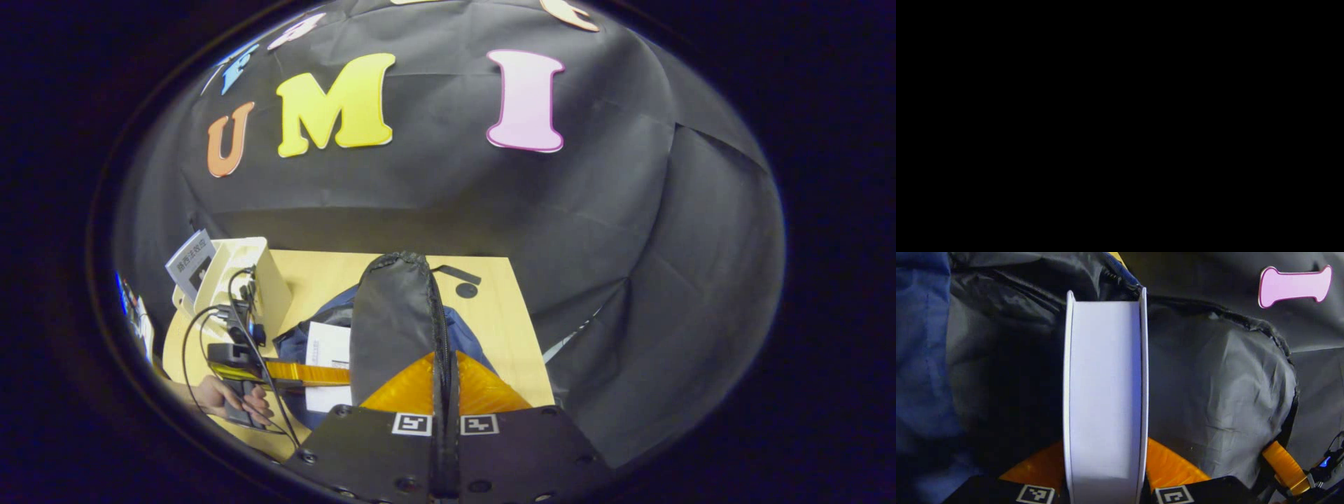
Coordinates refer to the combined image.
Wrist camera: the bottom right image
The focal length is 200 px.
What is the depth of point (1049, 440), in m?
0.138
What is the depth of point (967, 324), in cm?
11.2
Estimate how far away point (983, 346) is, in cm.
12.0
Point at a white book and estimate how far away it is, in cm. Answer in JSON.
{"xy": [1104, 407], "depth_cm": 8.9}
